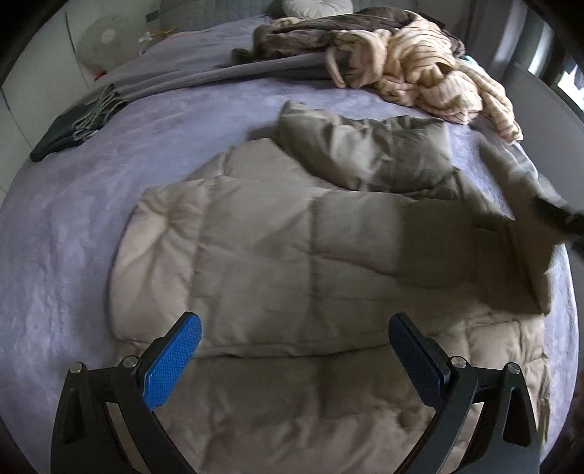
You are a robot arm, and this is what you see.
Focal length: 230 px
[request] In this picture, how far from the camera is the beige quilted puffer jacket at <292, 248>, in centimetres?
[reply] about 18.1 centimetres
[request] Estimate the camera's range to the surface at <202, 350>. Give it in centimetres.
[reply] about 14.5 centimetres
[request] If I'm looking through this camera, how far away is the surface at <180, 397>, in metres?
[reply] about 0.132 metres
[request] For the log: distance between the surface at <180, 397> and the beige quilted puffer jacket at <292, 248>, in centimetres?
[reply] about 15.1 centimetres
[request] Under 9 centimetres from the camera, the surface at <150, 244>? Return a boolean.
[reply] false
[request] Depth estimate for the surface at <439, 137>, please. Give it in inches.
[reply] about 8.4 inches
